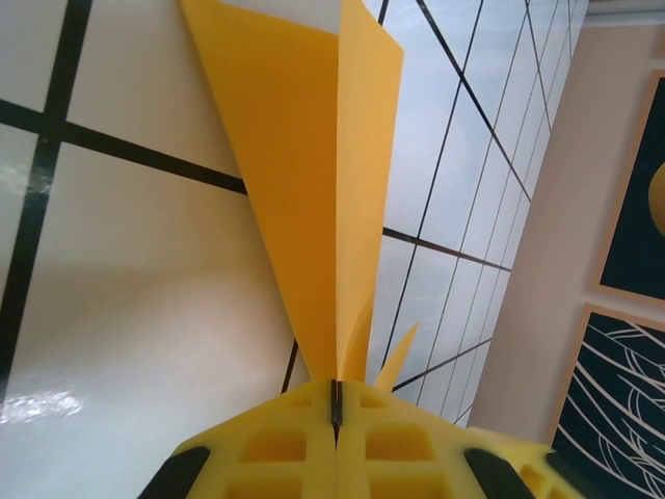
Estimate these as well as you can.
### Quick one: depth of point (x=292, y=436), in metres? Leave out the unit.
0.071

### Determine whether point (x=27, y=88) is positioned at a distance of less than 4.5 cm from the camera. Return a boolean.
False

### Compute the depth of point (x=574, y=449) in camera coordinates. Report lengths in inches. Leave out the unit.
23.3

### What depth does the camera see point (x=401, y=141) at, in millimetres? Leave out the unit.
196

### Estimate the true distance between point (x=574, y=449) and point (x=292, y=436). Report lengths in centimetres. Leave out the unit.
68.3

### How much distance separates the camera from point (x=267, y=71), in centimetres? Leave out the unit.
10.0

